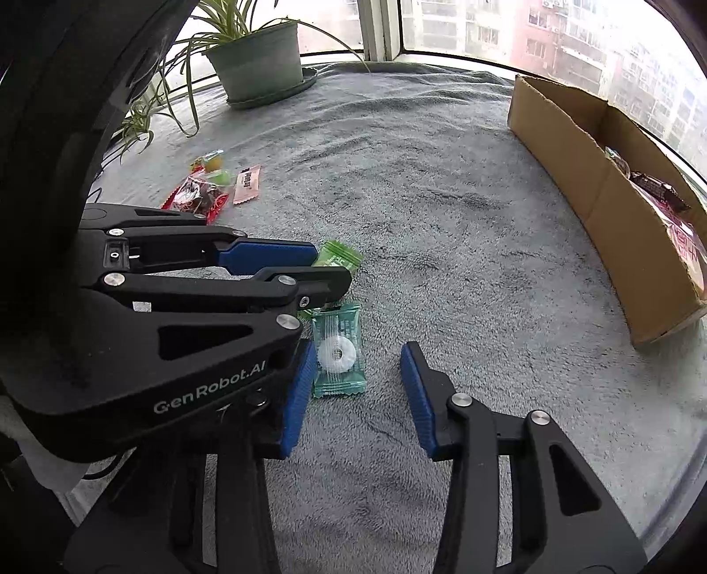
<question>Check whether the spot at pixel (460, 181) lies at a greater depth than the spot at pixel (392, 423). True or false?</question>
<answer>True</answer>
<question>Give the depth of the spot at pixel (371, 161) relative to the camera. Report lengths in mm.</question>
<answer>202 millimetres</answer>
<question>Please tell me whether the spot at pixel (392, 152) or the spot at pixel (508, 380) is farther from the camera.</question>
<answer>The spot at pixel (392, 152)</answer>
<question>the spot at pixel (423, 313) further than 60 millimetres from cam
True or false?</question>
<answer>True</answer>
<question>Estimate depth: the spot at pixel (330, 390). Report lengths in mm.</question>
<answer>116 millimetres</answer>
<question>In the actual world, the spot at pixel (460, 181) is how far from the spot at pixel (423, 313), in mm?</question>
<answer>110 millimetres</answer>
